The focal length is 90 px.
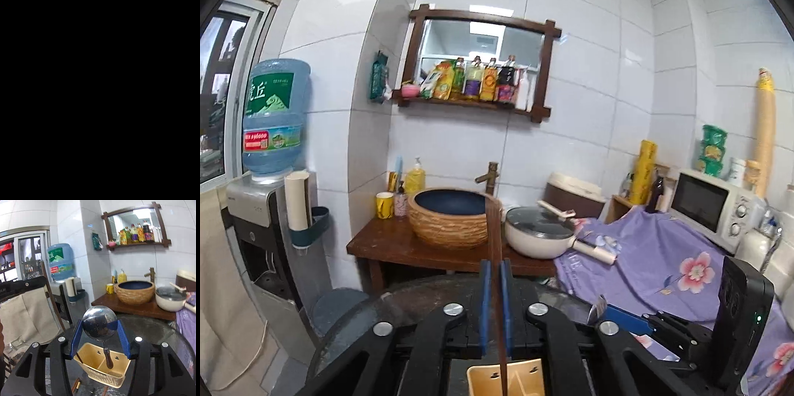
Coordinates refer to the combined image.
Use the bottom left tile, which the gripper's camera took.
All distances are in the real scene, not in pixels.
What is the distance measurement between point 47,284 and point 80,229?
2.990 ft

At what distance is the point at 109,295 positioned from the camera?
42.56 inches

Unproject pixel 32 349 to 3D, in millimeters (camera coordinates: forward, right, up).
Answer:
(54, -55, -43)

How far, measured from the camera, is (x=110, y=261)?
115.5 centimetres

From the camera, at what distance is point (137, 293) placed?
2.183 ft

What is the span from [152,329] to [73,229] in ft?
3.810

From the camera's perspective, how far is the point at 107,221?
894 millimetres

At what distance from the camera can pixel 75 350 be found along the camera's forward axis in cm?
7.5

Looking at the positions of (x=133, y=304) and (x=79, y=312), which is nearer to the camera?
(x=133, y=304)

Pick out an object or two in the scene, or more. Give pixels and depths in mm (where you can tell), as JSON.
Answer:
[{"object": "holder", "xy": [84, 349], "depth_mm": 250}, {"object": "round glass table", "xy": [160, 332]}, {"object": "ladle", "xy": [98, 328], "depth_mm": 115}]

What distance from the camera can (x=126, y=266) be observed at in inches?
41.29

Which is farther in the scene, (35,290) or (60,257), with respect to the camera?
(35,290)

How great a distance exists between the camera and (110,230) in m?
0.939

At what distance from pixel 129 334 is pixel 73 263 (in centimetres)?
105.1

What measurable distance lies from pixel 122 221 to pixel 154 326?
117.3 centimetres

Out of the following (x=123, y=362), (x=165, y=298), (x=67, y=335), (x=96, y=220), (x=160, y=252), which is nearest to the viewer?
(x=67, y=335)

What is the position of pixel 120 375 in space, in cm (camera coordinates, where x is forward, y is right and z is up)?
(22.4, 7.5, -26.4)

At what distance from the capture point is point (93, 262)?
3.008 feet
